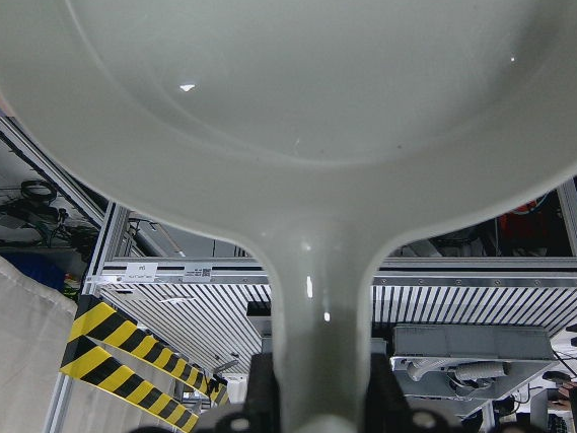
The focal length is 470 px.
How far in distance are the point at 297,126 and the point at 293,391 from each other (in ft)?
0.37

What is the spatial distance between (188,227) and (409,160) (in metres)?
0.10

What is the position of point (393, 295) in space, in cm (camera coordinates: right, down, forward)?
(23.6, 17.7, 106.0)

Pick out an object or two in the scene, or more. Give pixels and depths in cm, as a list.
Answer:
- white dustpan [294, 72]: 19.8 cm

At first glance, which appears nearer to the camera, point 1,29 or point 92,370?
point 1,29

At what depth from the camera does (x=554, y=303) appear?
3.433 feet

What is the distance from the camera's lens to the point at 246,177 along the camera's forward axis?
19.1 centimetres

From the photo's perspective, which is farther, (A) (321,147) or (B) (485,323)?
(B) (485,323)

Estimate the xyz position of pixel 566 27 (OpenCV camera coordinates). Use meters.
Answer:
(0.103, -0.070, 0.175)

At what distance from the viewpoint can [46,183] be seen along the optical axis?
2027mm

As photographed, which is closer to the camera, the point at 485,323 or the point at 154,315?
the point at 485,323

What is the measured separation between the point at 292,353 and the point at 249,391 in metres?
0.02

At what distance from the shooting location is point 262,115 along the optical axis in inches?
8.01

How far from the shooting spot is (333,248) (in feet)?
0.52

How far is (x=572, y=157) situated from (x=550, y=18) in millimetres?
68

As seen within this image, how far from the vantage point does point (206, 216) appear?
0.523 feet

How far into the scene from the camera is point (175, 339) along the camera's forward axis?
1.51 m

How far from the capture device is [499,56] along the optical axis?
0.615 feet
